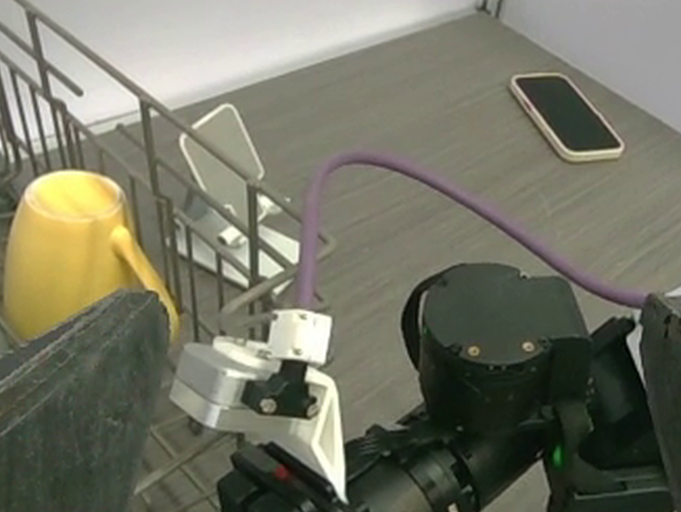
Relative to the camera, the yellow mug sits at a depth of 47.9 centimeters.
The side of the gripper that the yellow mug is on is the left.
